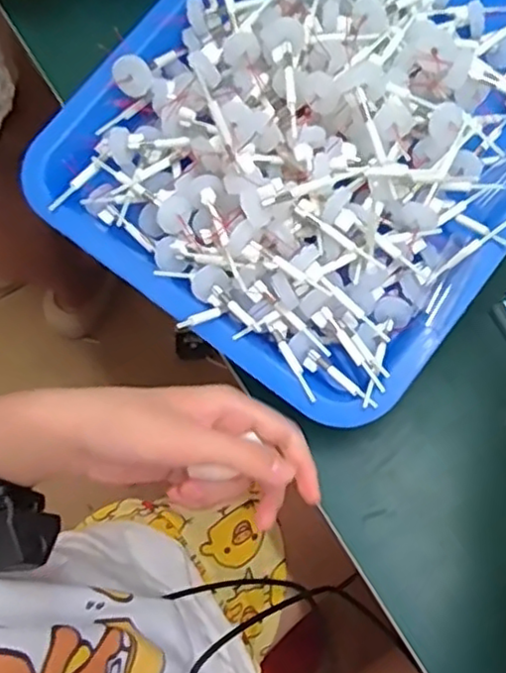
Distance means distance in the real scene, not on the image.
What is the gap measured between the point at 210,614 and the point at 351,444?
232mm

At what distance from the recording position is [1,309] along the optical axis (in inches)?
49.04

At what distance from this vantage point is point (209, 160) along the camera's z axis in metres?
0.383

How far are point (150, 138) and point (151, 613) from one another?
0.322 m

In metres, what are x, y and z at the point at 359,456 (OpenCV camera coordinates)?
(0.066, 0.074, 0.384)

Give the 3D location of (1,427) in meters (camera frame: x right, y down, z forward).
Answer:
(-0.129, 0.050, 0.355)

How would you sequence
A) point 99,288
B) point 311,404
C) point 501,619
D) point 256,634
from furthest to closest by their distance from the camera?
point 99,288 > point 256,634 > point 501,619 > point 311,404

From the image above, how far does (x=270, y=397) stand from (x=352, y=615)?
664mm

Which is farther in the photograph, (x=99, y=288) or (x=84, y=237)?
(x=99, y=288)

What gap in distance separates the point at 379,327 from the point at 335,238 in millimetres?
55

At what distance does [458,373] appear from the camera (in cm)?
39.6

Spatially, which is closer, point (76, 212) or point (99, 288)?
point (76, 212)

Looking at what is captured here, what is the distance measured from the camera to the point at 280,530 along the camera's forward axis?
0.554 meters

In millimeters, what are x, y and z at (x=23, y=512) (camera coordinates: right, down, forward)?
(-120, 96, 356)

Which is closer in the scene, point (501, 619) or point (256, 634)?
point (501, 619)

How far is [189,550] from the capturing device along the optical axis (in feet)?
1.823

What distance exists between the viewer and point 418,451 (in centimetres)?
37.7

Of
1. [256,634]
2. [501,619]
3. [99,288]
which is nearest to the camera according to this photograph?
[501,619]

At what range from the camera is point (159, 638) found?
46.3 centimetres

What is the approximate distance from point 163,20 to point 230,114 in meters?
0.114

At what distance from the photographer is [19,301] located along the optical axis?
1.231 meters

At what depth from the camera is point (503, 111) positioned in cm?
39.3

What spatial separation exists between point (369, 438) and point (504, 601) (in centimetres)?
14.2
